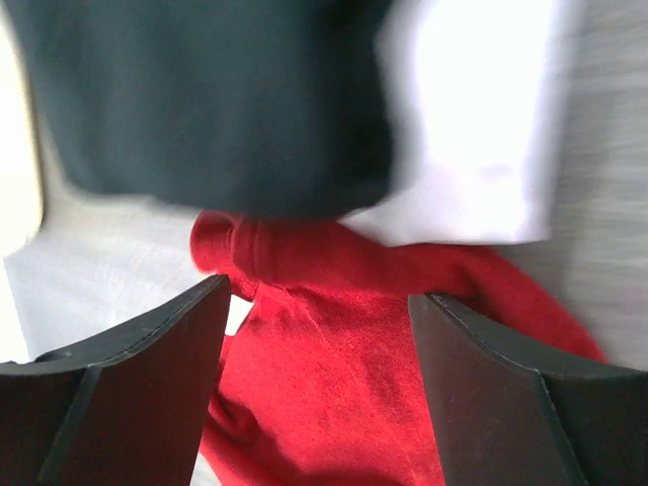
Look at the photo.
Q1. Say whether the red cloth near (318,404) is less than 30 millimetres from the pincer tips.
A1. no

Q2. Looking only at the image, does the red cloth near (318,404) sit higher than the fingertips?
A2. no

